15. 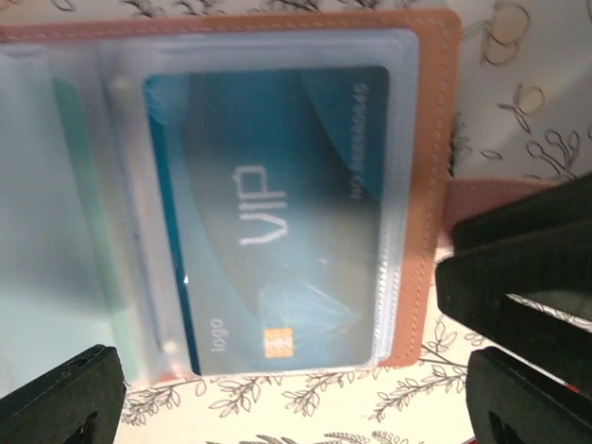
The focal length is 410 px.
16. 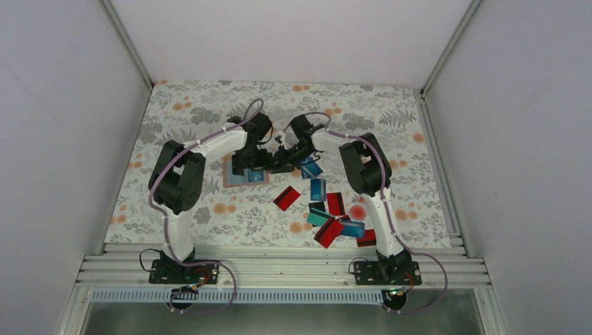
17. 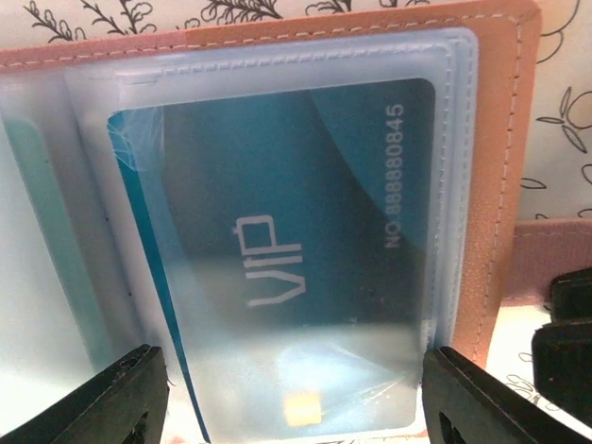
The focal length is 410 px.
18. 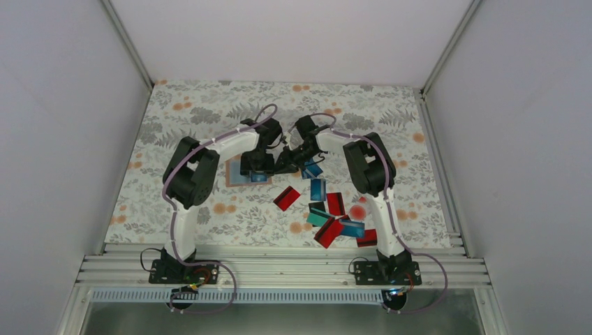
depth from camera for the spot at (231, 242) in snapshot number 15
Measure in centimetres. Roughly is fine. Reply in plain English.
Looks like 10 cm.
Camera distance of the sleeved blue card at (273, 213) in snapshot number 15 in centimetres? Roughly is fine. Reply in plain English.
Roughly 10 cm.
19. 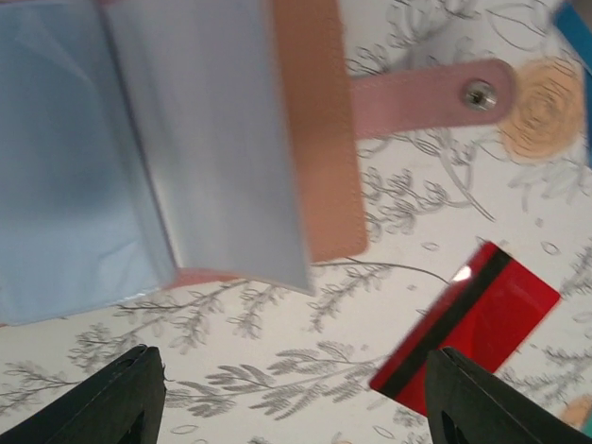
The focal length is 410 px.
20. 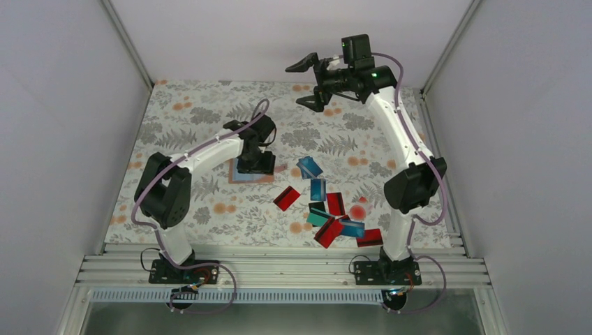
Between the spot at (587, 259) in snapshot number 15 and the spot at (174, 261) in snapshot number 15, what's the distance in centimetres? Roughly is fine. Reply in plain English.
Estimated: 9 cm.
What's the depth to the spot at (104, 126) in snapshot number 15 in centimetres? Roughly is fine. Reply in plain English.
Estimated at 9 cm.
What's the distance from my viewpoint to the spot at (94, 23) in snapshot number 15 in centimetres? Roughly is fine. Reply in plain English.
Maybe 9 cm.
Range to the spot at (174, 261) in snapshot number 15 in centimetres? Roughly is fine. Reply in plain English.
It's 11 cm away.
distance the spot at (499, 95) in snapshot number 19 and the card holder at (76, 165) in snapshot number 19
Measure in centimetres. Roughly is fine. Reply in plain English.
I get 14 cm.
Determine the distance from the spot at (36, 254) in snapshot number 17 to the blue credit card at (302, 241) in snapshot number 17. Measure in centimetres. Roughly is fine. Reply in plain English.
They're about 6 cm apart.
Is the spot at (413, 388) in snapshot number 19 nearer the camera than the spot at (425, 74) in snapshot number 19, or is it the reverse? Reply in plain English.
Closer: the spot at (425, 74) in snapshot number 19
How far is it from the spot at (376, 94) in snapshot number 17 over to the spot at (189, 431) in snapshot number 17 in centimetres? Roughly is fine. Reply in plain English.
Roughly 10 cm.
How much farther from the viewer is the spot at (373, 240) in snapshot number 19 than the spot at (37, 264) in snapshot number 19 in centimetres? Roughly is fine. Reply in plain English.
About 4 cm.
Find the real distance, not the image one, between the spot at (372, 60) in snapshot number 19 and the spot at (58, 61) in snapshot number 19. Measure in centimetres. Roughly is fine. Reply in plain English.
That's roughly 10 cm.
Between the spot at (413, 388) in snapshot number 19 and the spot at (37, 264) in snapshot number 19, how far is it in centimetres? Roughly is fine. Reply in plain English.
roughly 17 cm
